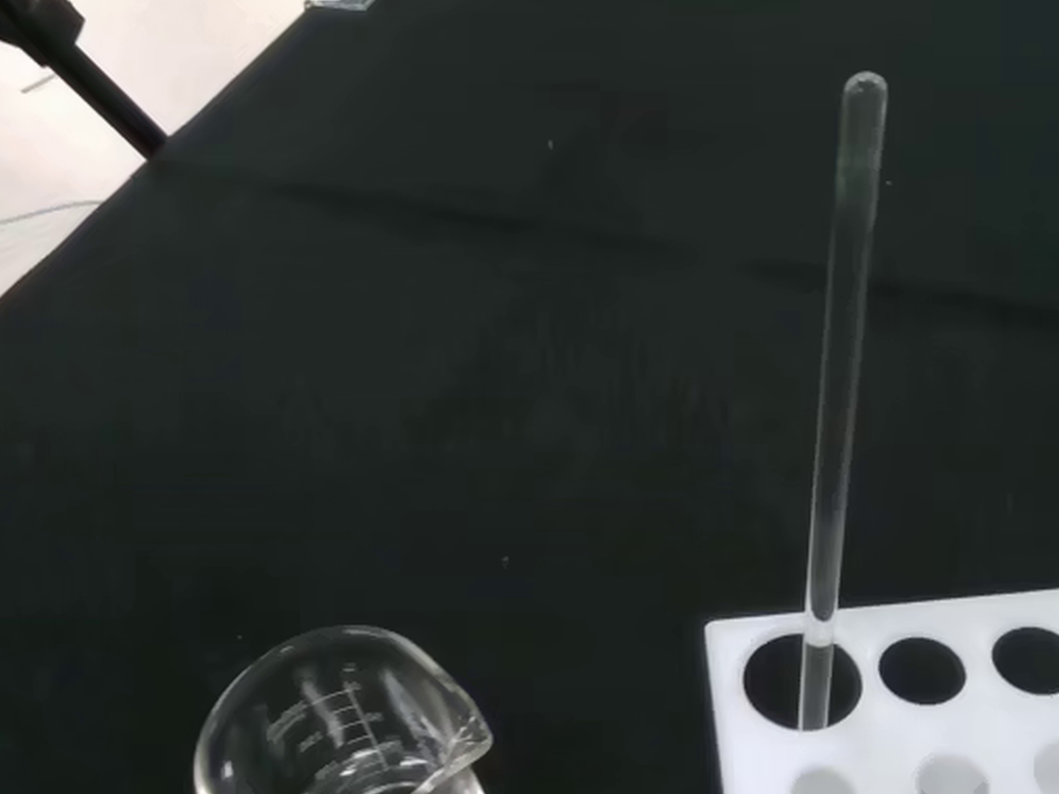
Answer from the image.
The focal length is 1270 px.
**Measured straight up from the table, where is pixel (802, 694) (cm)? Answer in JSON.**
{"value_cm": 8.2}

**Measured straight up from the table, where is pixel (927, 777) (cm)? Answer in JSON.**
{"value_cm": 8.4}

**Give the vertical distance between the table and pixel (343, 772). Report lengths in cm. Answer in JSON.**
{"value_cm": 3.8}

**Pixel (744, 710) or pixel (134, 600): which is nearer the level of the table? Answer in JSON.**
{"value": "pixel (134, 600)"}

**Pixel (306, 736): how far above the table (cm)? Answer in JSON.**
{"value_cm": 6.1}

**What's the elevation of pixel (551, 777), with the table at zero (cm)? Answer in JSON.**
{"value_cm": 0.0}

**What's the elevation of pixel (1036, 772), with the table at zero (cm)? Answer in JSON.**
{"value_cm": 8.7}

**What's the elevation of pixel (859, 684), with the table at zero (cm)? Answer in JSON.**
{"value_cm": 8.2}

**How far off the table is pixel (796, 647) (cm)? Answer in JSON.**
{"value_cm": 8.6}

